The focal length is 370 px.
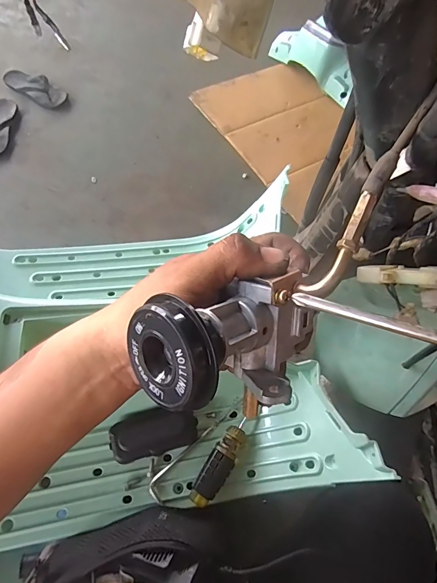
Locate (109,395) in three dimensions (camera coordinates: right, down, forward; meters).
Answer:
(-0.068, 0.065, 0.231)

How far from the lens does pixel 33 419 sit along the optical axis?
226 millimetres

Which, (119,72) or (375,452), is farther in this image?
(119,72)

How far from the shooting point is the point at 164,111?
126.7cm

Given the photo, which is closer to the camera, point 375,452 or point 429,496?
point 375,452

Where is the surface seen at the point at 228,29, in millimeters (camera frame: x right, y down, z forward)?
(7, -175, 248)

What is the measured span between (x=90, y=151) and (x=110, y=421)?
952mm

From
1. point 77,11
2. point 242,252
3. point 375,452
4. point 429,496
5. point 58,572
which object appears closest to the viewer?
point 242,252

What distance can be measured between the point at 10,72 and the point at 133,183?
26.76 inches

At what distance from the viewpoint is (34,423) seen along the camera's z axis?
227 mm

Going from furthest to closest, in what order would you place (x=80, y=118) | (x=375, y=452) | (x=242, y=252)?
(x=80, y=118) → (x=375, y=452) → (x=242, y=252)

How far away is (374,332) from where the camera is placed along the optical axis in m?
0.409

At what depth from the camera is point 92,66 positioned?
1.342 metres

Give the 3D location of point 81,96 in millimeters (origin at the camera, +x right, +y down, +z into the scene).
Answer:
(-479, -682, 1298)

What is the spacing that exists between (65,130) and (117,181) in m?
0.290

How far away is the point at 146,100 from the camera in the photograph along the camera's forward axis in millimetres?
1280

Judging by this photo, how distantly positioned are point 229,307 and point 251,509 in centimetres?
72.3

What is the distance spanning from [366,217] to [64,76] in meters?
1.496

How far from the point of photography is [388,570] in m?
0.437

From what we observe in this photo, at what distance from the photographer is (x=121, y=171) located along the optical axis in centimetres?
113.8

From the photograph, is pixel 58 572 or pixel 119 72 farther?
pixel 119 72

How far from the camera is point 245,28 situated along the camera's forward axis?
249 millimetres

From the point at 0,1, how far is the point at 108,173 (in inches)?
42.41
